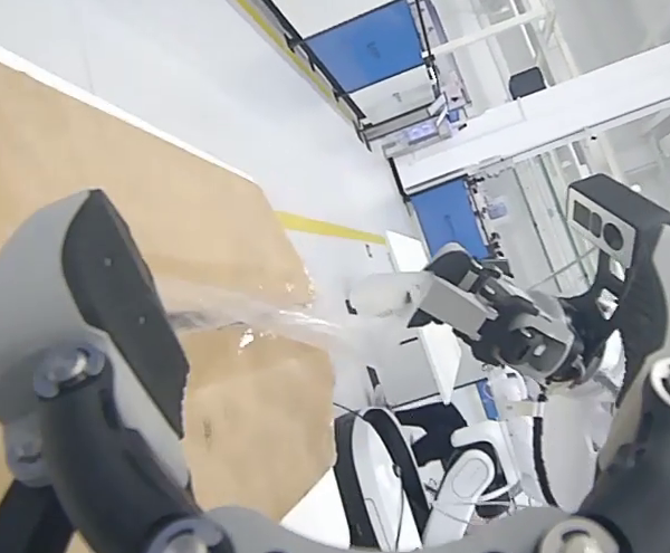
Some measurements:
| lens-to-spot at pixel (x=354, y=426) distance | 2.03 m |
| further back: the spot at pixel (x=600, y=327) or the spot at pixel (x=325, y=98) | the spot at pixel (x=325, y=98) |
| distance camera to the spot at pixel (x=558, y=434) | 0.40 m |
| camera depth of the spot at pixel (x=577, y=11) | 5.81 m |
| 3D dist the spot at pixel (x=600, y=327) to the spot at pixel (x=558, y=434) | 0.09 m |
